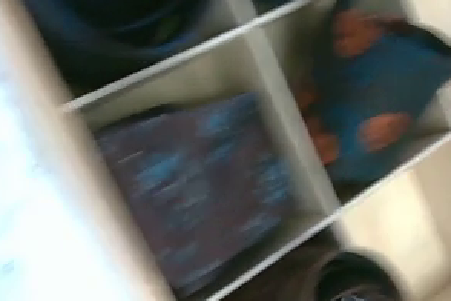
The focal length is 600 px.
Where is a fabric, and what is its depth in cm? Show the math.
Pixel: (200, 174)
Edge pixels: (169, 106), (241, 251)
Apparent size = sqrt((241 - 169)^2 + (251 - 106)^2) = 162 px
Actual size ≈ 6.9 cm
Distance from the camera = focal length * actual size / apparent size = 600 * 6.9 / 162 = 25.6 cm
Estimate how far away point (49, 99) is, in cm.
26.2
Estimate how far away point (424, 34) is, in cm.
32.8
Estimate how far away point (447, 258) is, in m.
0.419
